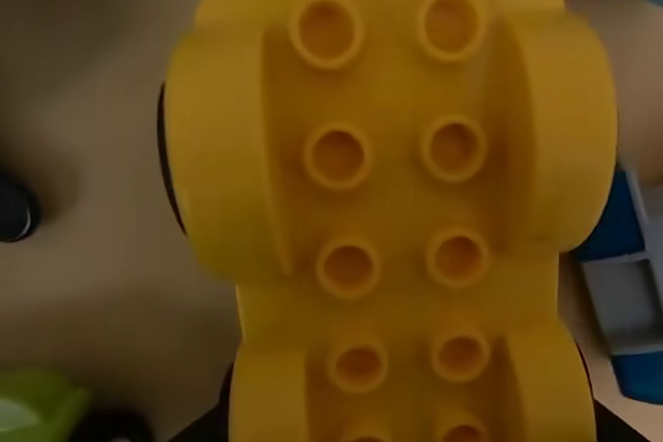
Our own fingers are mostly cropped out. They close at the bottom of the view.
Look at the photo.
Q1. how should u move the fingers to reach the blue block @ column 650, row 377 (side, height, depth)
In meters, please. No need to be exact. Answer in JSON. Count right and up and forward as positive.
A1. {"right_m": 0.05, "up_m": 0.01, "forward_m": 0.00}

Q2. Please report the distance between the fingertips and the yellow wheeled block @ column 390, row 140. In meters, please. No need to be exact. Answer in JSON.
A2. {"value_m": 0.06}

